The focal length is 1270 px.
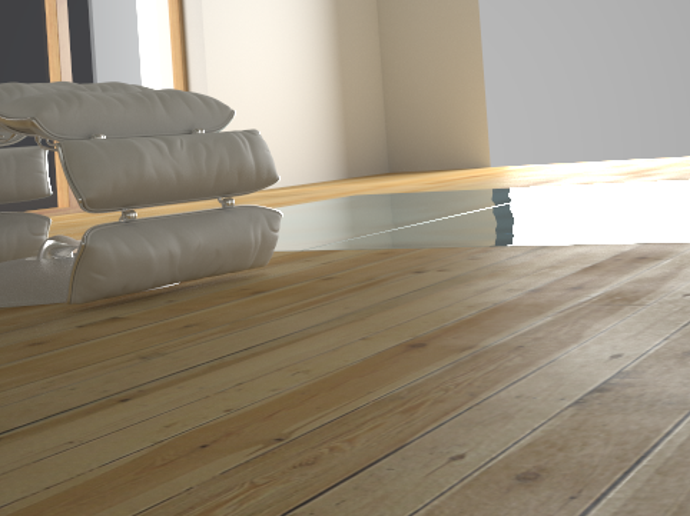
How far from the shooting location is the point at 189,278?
2.44 meters

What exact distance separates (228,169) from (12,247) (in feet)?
2.59

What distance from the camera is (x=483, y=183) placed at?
602 centimetres

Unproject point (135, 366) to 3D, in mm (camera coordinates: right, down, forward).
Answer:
(-267, 136, 1645)

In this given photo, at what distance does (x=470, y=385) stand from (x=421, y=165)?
714 cm

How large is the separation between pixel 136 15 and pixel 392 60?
250 centimetres

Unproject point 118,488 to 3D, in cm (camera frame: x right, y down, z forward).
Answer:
(-19, 19, 107)

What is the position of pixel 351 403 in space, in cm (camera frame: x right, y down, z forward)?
(1, 15, 133)

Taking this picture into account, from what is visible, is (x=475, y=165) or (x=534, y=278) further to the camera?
(x=475, y=165)

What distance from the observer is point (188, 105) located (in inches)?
102

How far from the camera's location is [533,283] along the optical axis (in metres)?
2.18

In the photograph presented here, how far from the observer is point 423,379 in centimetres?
143

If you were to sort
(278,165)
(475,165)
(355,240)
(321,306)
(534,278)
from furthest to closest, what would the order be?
1. (475,165)
2. (278,165)
3. (355,240)
4. (534,278)
5. (321,306)

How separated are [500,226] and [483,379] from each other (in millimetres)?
2055

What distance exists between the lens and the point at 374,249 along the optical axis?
9.93ft

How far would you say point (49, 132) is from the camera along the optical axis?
7.45 ft

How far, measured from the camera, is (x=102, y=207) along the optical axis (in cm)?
227

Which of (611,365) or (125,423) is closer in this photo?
(125,423)

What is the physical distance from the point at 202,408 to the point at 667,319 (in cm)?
68

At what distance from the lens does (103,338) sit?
1.91 meters

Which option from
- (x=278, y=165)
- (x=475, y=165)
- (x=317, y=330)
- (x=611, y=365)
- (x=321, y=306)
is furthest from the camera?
(x=475, y=165)

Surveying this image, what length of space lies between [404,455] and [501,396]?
23cm

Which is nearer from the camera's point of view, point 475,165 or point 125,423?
point 125,423
